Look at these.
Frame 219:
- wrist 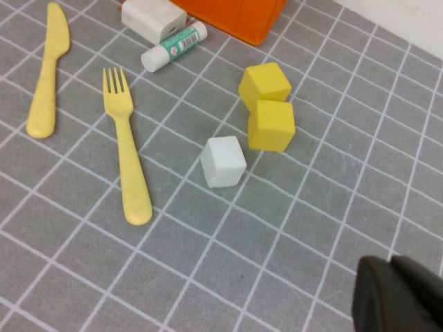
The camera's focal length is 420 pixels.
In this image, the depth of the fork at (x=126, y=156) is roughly 37.7 cm.
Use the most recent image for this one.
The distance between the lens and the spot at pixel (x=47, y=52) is 42.2 cm.
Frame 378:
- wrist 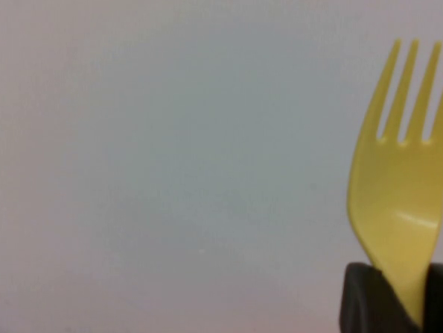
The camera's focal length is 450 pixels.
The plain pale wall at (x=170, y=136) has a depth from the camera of 37.5 cm.
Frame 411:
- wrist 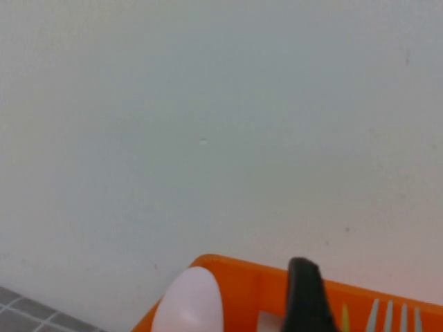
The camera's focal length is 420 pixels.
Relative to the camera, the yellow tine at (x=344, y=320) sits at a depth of 24.4 cm.
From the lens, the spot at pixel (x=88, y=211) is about 39.5 cm away.
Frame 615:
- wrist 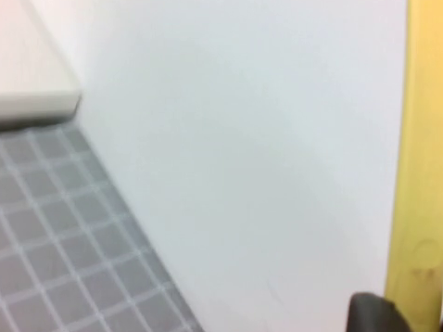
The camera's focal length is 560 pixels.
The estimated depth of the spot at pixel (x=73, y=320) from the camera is 54.0 cm.
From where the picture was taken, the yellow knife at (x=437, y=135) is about 11.4 cm away.
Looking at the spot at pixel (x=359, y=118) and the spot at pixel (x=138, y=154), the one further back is the spot at pixel (x=138, y=154).
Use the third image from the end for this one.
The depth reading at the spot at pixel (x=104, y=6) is 38.8 cm.
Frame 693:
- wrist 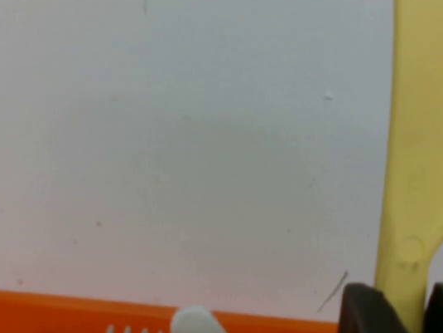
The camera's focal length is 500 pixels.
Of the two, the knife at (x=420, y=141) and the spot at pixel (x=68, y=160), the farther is the spot at pixel (x=68, y=160).
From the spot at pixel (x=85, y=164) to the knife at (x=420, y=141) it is 19.0 cm.
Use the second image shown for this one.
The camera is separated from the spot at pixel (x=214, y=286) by 37.5 cm.
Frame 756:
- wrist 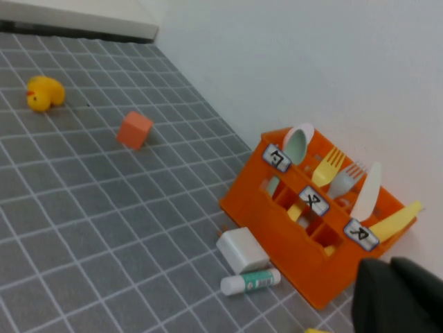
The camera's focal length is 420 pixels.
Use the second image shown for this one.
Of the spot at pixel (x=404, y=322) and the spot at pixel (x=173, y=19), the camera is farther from the spot at pixel (x=173, y=19).
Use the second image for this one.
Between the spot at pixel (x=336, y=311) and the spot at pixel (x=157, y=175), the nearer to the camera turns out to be the spot at pixel (x=336, y=311).
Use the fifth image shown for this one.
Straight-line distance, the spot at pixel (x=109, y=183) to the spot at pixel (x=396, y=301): 18.0 cm.
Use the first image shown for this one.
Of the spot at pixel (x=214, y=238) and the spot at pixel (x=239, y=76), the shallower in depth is the spot at pixel (x=214, y=238).
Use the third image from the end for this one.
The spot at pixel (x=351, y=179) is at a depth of 46.5 cm.
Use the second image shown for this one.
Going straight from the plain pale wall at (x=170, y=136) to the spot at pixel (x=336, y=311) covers 18.8 cm.
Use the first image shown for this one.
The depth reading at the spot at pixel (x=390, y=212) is 42.8 cm.
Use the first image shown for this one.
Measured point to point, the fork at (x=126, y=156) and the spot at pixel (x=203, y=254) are 11.1 cm apart.
